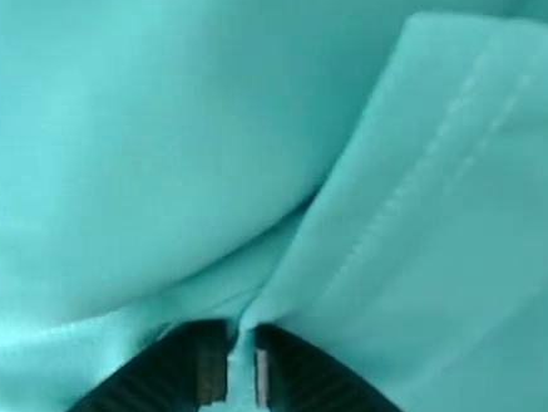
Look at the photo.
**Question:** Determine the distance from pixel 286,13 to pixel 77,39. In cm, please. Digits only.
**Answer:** 3.9

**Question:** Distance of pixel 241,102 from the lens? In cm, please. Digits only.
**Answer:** 10.9

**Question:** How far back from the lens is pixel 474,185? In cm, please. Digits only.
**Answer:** 11.5

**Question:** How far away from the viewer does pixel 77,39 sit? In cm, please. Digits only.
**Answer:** 10.5

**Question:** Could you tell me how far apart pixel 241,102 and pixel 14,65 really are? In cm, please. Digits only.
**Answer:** 4.3

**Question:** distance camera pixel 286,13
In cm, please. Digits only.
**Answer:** 10.4

